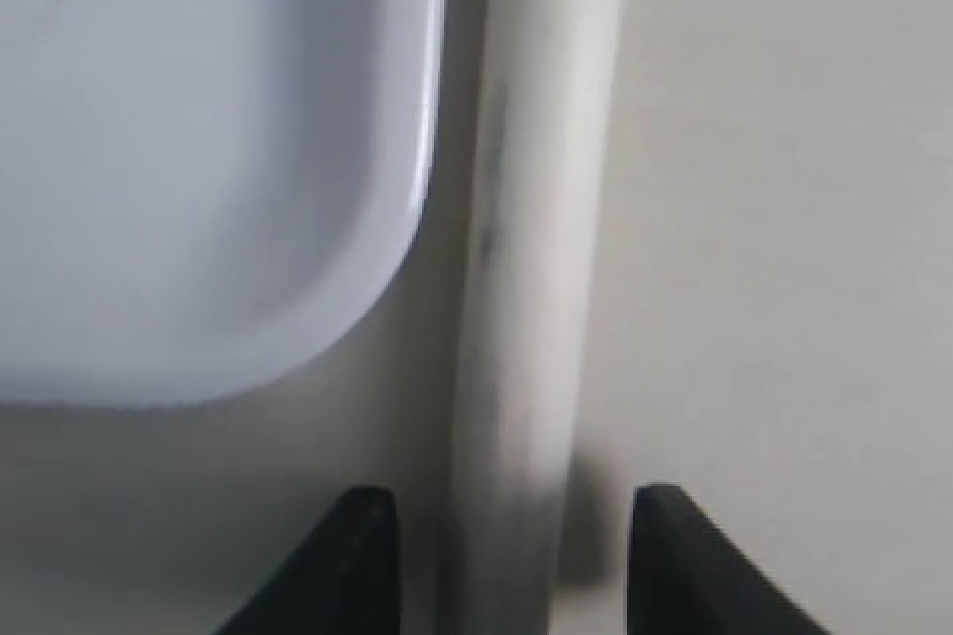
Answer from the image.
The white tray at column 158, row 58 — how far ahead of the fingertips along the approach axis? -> about 0.4 in
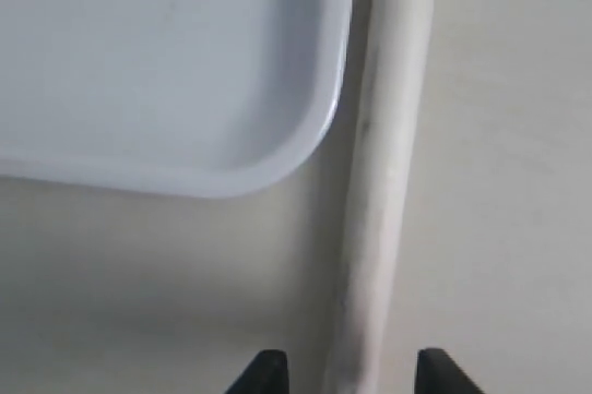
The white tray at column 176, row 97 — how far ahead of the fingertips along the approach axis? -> about 1.4 in
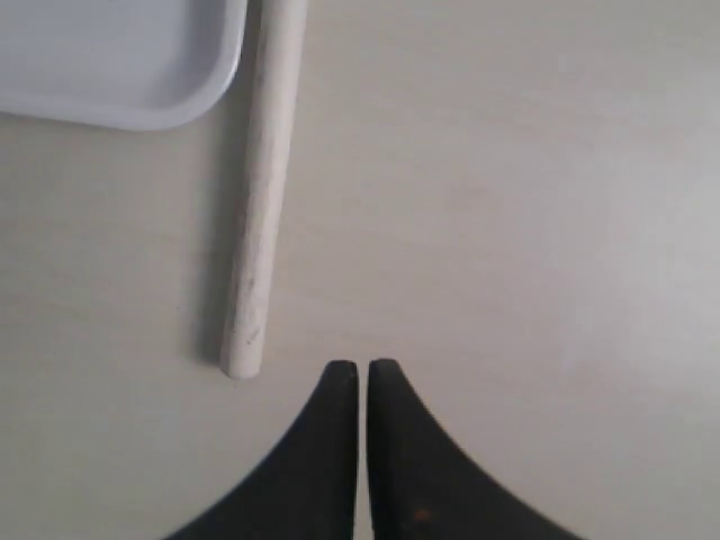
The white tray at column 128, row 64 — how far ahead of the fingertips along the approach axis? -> about 3.6 in
